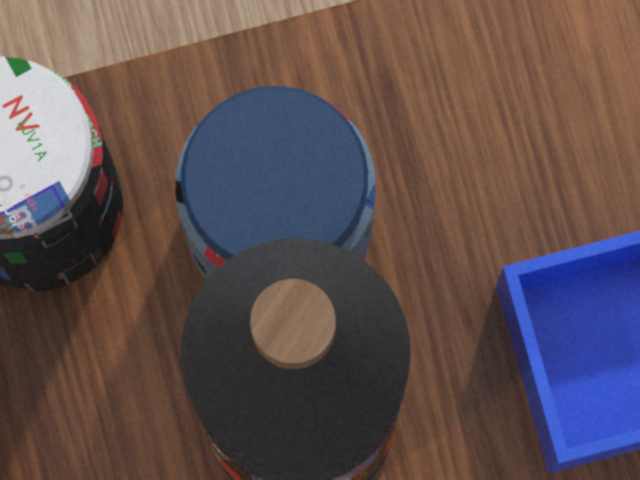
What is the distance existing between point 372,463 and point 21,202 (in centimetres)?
18.7

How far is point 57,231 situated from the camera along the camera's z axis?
1.097 m

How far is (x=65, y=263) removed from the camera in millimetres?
1160

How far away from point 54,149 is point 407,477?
243 millimetres

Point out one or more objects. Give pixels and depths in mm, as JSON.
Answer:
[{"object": "jar", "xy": [274, 176], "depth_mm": 1106}]

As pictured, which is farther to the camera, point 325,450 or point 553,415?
point 553,415

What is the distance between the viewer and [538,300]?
1.209 m

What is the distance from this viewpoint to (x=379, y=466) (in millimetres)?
1175

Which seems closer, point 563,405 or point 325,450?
point 325,450

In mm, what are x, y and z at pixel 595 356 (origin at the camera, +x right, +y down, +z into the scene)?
(130, 55, 1204)

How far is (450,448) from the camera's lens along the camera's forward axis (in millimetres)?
1200

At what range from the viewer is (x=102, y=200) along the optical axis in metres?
1.132

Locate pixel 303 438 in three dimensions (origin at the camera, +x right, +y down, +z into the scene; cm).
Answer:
(-0.6, 7.4, 95.1)

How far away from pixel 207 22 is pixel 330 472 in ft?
4.018

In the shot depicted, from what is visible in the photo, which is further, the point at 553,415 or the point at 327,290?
the point at 553,415

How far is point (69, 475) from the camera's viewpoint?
47.17 inches

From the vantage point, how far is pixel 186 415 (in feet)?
3.947

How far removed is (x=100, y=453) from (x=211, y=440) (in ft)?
0.545
